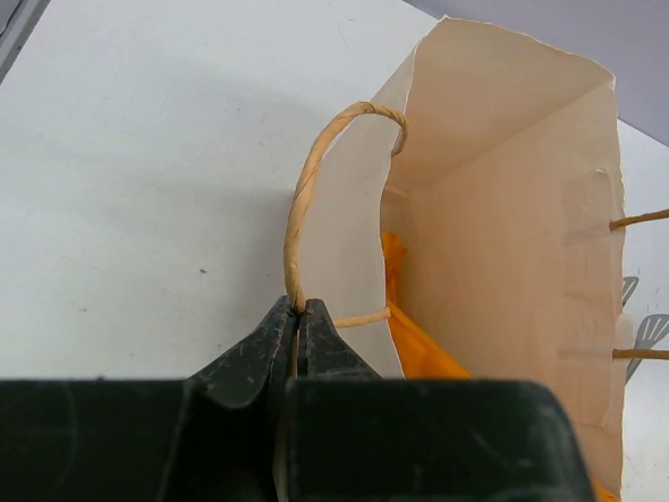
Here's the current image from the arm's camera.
How much deeper does the spot at pixel column 120, row 287 sit in the image than the spot at pixel column 551, row 303? Answer: 5.2 inches.
depth of the spot at pixel column 498, row 33 Answer: 10.6 inches.
Can you tell how far the spot at pixel column 544, row 219 is from the camera? Answer: 12.6 inches.
Tell me the distance between the spot at pixel column 544, row 219 and the spot at pixel column 551, row 303. Answer: 2.3 inches.
Please determine how far apart the spot at pixel column 595, row 275 and the spot at pixel column 228, row 384 are. Answer: 10.6 inches.
Give me the range from the camera to the spot at pixel column 595, row 275. Answer: 10.9 inches.
How far is the spot at pixel column 228, row 384 from where the picture was taken? Answer: 3.0 inches.
how far is it the spot at pixel column 120, row 287 to the spot at pixel column 498, row 33 Answer: 15.4 inches.
